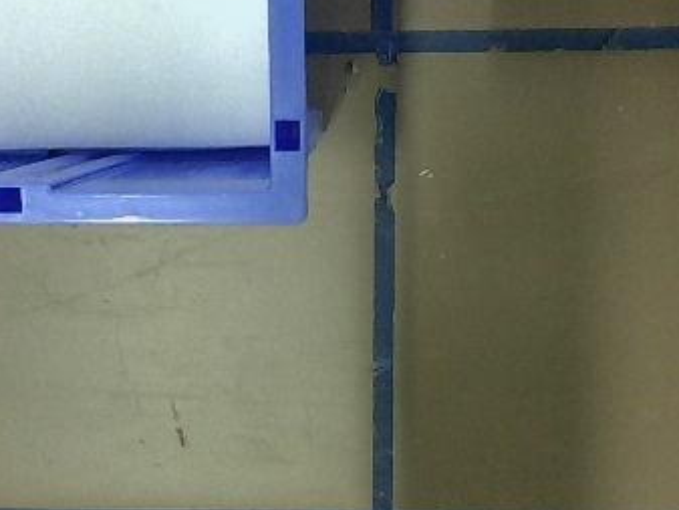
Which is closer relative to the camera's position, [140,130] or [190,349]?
[140,130]

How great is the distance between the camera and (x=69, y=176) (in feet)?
1.140

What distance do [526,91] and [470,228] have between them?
0.227 feet

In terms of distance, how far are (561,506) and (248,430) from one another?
163 millimetres

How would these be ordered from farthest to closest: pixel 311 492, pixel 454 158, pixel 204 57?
1. pixel 311 492
2. pixel 454 158
3. pixel 204 57

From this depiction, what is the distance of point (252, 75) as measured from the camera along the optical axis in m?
0.408

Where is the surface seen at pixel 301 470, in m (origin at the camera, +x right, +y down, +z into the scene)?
(-0.020, 0.110, 0.475)

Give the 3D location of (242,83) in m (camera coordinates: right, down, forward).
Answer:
(-0.043, -0.075, 0.409)

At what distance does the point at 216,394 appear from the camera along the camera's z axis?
469 millimetres

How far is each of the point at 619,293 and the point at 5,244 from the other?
302 millimetres

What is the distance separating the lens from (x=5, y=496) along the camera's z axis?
482 millimetres

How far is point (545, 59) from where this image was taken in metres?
0.435

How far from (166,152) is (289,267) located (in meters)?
0.084

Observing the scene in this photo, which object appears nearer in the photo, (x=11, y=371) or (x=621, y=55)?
(x=621, y=55)

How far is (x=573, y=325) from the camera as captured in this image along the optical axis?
0.457 metres

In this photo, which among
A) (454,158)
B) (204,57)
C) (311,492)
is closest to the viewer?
(204,57)

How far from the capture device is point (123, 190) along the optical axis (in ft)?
1.054

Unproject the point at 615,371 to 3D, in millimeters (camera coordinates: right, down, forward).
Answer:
(135, 57, 461)

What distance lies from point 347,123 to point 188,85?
3.09 inches

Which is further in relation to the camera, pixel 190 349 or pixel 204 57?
pixel 190 349

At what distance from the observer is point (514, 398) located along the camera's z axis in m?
0.464

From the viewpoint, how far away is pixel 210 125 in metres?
0.412

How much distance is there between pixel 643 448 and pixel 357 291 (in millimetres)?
163
